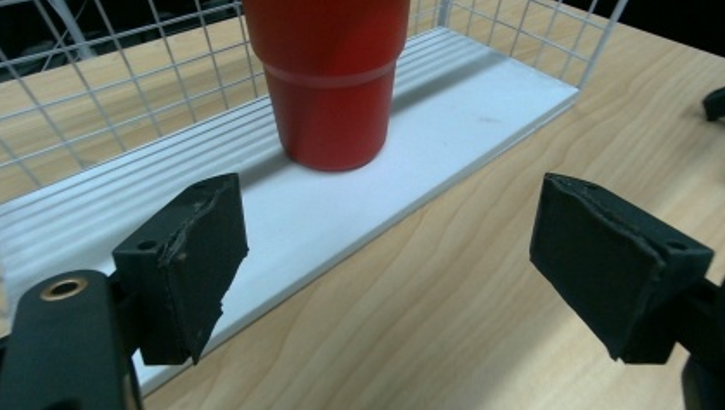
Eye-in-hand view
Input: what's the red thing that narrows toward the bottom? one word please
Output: cup
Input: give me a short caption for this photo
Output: a robot gripper faces a red cup on a white rack.
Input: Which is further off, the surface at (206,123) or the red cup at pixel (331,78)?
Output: The surface at (206,123)
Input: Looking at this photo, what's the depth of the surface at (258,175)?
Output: 23.2 cm
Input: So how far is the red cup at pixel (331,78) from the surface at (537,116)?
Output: 17.8 cm
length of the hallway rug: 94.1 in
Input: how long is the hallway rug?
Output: 94.1 in
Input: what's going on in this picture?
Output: two black gripper fingers are open over a wooden surface, with a red cup standing on a white board beside a wire grid.
